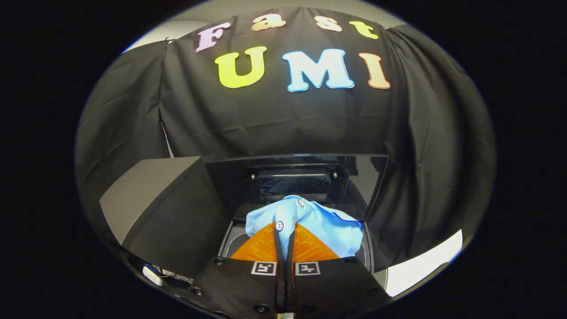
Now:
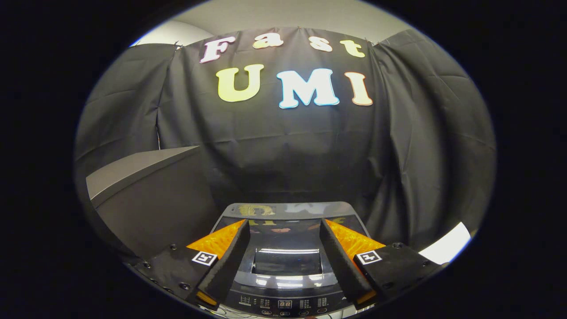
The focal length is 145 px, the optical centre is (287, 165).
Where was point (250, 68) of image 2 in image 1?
[251, 51]
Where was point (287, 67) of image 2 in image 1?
[293, 48]
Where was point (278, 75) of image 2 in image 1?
[284, 56]
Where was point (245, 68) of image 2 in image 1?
[246, 52]
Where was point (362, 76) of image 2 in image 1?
[378, 57]
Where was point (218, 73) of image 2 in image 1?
[216, 60]
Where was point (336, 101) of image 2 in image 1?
[351, 83]
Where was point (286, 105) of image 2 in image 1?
[296, 88]
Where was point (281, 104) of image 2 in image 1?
[290, 87]
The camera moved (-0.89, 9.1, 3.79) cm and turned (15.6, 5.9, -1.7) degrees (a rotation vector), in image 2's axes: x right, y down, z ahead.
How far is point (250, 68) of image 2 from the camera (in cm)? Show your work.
Match in image 1: (251, 51)
Lens distortion: too large to triangulate
Estimated depth ≈ 62.5 cm
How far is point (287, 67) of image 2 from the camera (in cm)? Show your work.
Match in image 1: (293, 48)
Lens distortion: too large to triangulate
Estimated depth ≈ 61.4 cm
